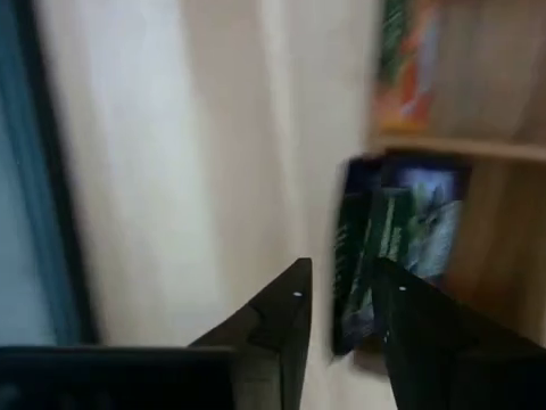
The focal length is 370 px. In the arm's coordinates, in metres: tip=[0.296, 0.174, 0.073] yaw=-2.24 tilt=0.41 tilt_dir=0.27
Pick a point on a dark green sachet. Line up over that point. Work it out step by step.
Dark green sachet: pixel (393, 246)
Going straight down, the gripper lands at: (348, 269)
Offset right in the image ≈ 0.012 m
Offset up in the image ≈ 0.004 m
Image right, in the arm's axes = (cos(yaw), sin(yaw)) = (cos(-2.24), sin(-2.24)) = (-0.620, -0.784)
Image up, in the arm's axes = (-sin(yaw), cos(yaw)) = (0.784, -0.620)
Move = offset right × image right + offset up × image up = 0.012 × (-0.620, -0.784) + 0.004 × (0.784, -0.620) = (-0.004, -0.012) m
New position = tip + move = (0.296, 0.174) + (-0.004, -0.012) = (0.292, 0.162) m
Length of the move = √((-0.004)² + (-0.012)²) = 0.013 m
Lined up before the move (within 0.02 m)? 0.013 < 0.02, so yes
